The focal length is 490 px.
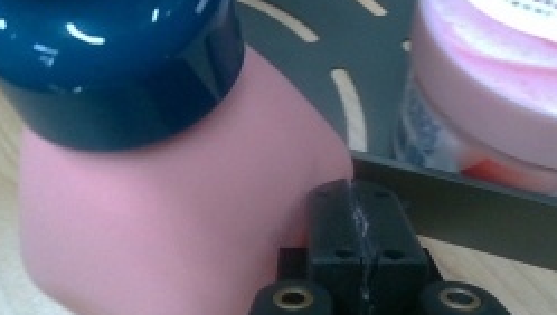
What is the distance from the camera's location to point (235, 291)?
93 millimetres

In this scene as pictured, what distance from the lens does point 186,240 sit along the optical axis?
0.086 meters

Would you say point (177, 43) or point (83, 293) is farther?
point (83, 293)

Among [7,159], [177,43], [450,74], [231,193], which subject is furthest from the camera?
[7,159]

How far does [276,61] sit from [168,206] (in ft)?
0.544

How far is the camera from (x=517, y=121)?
12.7cm

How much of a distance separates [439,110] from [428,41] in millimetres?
21

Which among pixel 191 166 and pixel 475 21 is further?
pixel 475 21

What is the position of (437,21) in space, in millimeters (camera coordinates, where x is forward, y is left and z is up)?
(145, -47, 40)

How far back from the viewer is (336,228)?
89 millimetres

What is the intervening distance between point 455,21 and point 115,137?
0.363 feet

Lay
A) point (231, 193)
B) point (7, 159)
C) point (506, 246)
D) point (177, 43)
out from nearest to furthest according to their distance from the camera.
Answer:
point (177, 43) → point (231, 193) → point (506, 246) → point (7, 159)

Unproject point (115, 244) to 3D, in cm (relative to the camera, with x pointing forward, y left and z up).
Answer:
(8.6, 2.9, -1.6)

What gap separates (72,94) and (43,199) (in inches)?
1.18

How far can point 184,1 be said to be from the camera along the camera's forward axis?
2.64 inches

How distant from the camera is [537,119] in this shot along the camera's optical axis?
0.123 metres

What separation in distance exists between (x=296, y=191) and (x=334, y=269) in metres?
0.028

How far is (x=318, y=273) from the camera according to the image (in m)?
0.078

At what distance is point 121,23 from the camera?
0.209 ft

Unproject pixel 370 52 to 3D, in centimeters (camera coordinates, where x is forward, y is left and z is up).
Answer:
(24.0, -4.5, 5.1)

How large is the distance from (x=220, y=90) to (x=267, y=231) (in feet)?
0.102

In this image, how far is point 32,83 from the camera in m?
0.065
